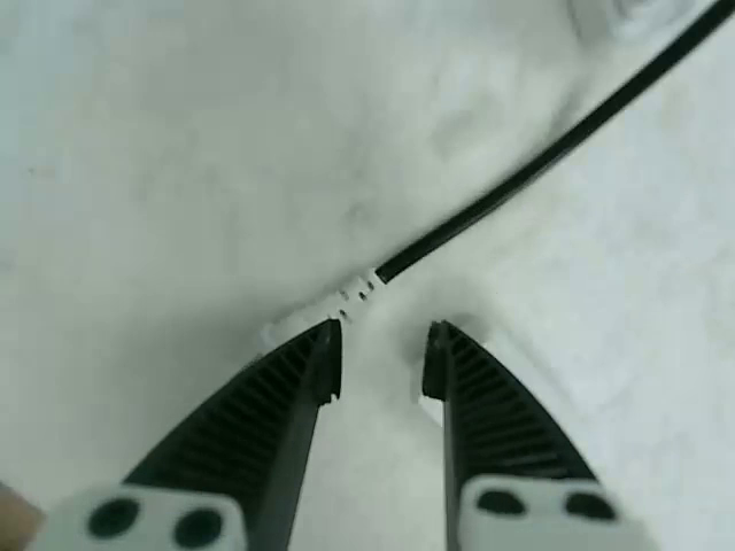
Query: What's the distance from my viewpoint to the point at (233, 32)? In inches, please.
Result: 5.8
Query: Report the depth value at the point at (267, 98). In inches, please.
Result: 5.8
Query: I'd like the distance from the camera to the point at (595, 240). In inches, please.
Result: 5.8
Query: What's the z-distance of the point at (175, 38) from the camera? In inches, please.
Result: 5.8
